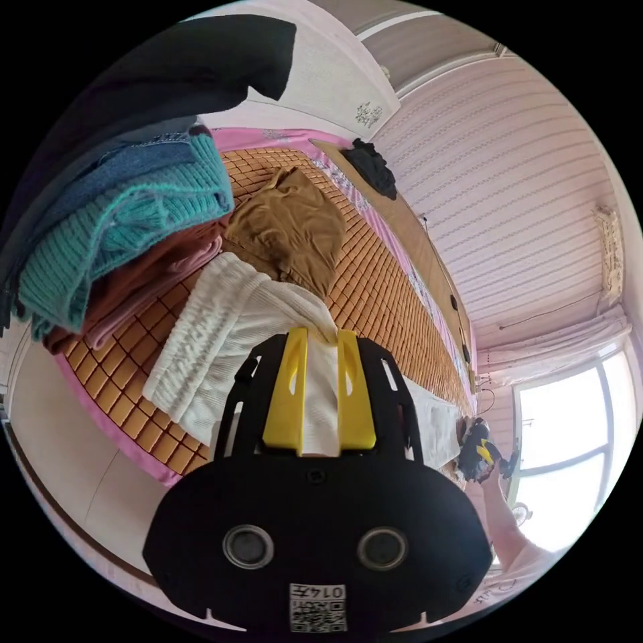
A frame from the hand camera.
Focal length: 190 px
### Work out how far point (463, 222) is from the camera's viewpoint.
roughly 114.2 cm

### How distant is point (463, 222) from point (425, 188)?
roughly 41.8 cm

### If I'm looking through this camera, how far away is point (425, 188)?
roughly 112.3 cm

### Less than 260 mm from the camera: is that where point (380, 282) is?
no

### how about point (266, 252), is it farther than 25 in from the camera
no

